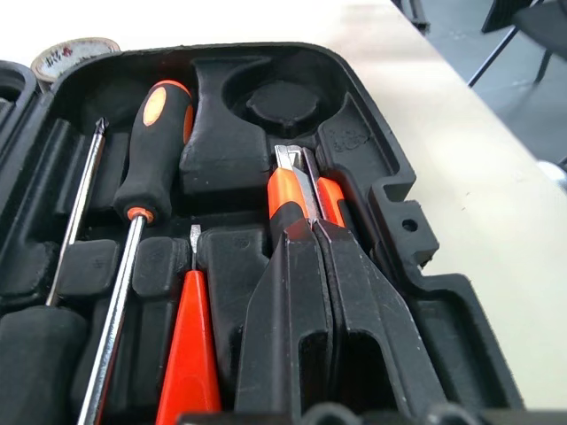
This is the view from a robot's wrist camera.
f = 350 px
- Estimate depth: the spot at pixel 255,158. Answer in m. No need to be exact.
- 0.13 meters.
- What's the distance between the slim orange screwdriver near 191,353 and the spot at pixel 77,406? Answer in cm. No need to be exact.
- 3 centimeters.
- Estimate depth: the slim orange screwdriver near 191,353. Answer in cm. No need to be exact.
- 8 centimeters.
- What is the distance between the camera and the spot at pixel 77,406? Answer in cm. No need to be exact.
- 8 centimeters.
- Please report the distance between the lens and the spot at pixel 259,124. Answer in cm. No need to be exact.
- 16 centimeters.
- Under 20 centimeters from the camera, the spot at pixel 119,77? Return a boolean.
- True
